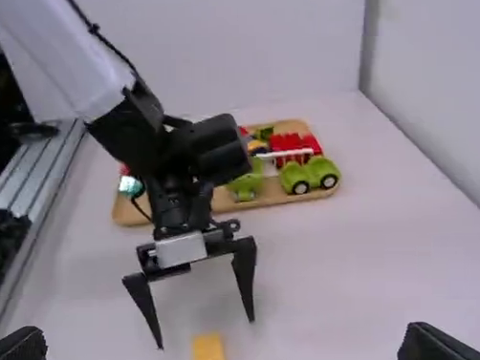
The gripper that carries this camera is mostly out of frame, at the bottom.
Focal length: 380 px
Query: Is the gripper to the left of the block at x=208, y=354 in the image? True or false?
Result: false
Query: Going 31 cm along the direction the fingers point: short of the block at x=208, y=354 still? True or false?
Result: false
